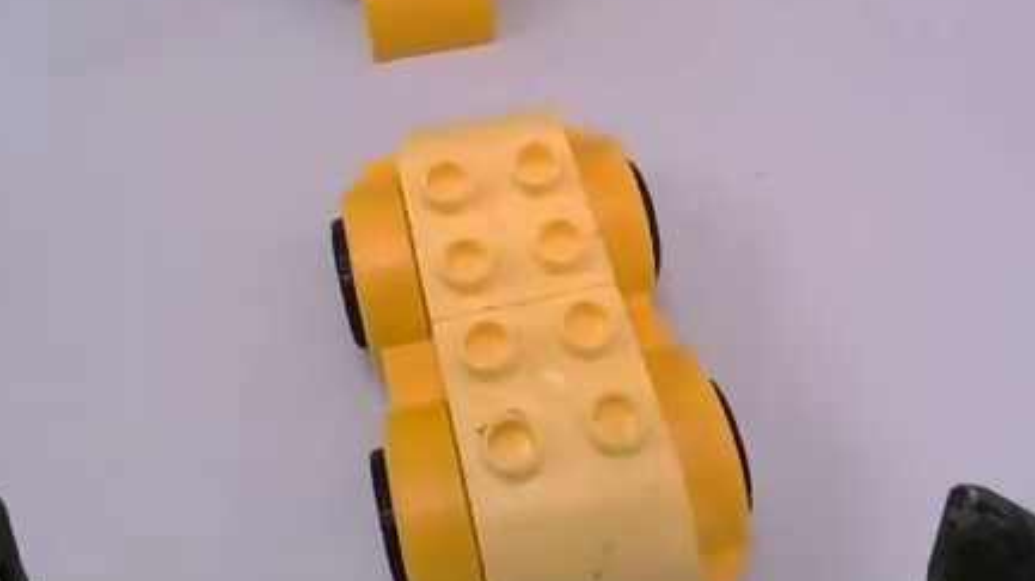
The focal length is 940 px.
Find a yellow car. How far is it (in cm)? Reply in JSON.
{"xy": [529, 386], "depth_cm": 14.5}
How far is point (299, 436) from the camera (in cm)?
18.4
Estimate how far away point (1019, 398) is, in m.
0.182
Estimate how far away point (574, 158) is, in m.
0.174
